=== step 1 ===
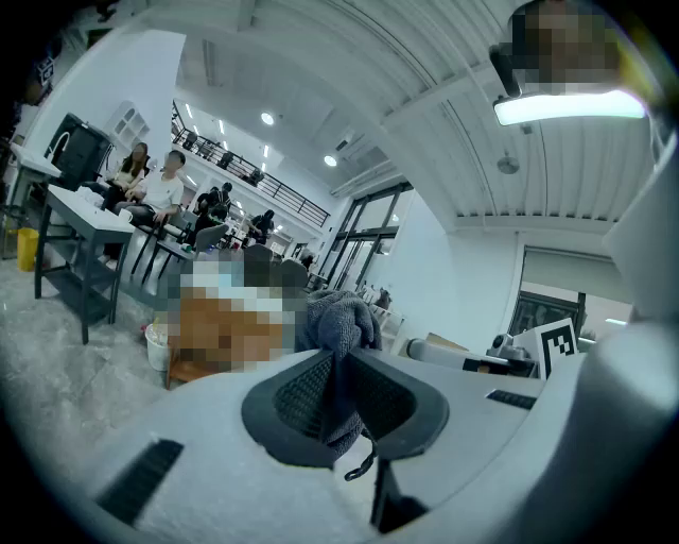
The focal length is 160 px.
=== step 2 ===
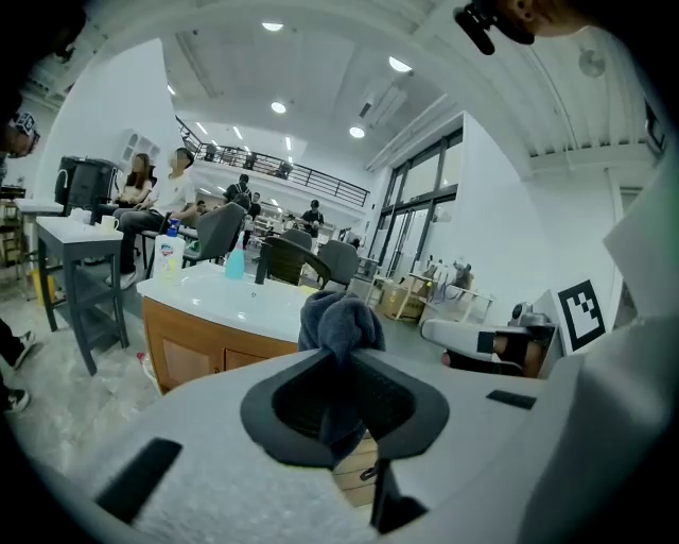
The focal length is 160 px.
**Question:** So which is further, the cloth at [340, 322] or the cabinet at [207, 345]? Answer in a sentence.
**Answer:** Between the cloth at [340, 322] and the cabinet at [207, 345], the one lying at greater depth is the cabinet.

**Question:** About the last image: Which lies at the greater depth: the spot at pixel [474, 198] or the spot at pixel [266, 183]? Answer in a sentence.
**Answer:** Of the two, the spot at pixel [474, 198] and the spot at pixel [266, 183], the farther is the spot at pixel [266, 183].

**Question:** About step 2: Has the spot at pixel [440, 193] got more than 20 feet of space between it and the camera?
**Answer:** no

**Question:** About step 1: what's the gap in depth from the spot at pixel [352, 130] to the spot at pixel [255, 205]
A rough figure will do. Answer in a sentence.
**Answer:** Compared with the spot at pixel [352, 130], the spot at pixel [255, 205] is farther from the lens by 6 feet.

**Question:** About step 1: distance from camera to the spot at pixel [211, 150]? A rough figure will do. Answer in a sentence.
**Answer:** The z-distance from the camera to the spot at pixel [211, 150] is 13 feet.

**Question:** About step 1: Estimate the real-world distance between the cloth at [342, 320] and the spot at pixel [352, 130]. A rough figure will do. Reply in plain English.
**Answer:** Straight-line distance, the cloth at [342, 320] to the spot at pixel [352, 130]: 18 feet.

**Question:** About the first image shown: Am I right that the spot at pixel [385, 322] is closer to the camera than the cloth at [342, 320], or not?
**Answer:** no

